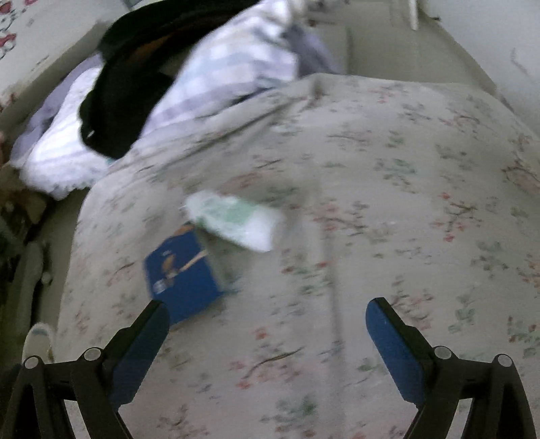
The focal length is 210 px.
[request] Is a flat blue packet in the frame? Answer in JSON.
[reply] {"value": true}
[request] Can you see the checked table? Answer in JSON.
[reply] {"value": false}
[request] the depth at point (196, 277)? (Unit: cm) Answer in JSON.
[reply] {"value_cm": 17.3}
[request] what's the real distance point (218, 107) to point (241, 55)
(Unit: cm) Answer in JSON.
[reply] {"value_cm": 6.9}
